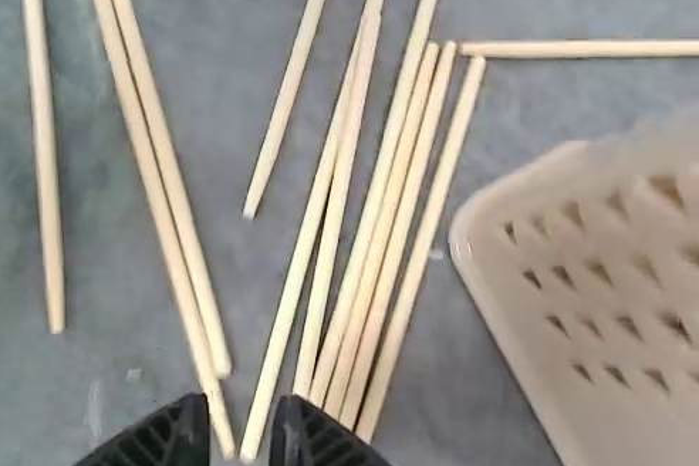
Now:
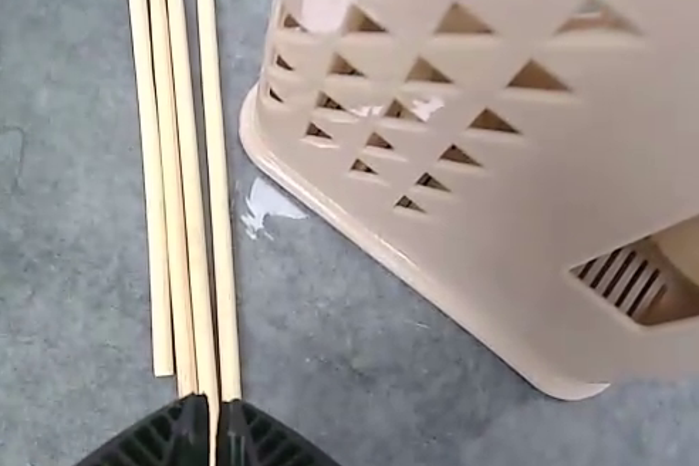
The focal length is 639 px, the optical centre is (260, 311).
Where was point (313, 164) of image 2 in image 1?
[511, 296]
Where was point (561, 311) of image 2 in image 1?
out of view
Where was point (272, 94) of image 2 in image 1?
[508, 234]
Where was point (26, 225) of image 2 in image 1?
[250, 240]
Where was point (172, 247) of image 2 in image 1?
[359, 306]
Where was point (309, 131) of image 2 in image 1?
[523, 275]
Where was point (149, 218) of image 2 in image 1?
[350, 273]
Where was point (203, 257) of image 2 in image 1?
[380, 324]
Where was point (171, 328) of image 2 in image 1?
[333, 372]
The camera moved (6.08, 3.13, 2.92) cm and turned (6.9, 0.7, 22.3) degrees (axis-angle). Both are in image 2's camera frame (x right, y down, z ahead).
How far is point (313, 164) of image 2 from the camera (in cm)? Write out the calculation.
In image 1: (511, 296)
Lens distortion: small
Corrected for the turn = (511, 296) rotated by (-6.9, -0.7, -22.3) degrees = (492, 279)
Shift in x = 492 - 313 = 179 px
Pixels from centre = 492 - 260 = 232 px
Depth = (focal length * move right - pixels from centre * move ahead) / shift = (639 * 6.08 - 232 * 2.92) / 179 = (3885.12 - 677.44) / 179 = 3207.68 / 179 = 17.9 cm
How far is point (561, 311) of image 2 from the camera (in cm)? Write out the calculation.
In image 1: out of view, so can't triangulate
Estimated depth: about 16.0 cm
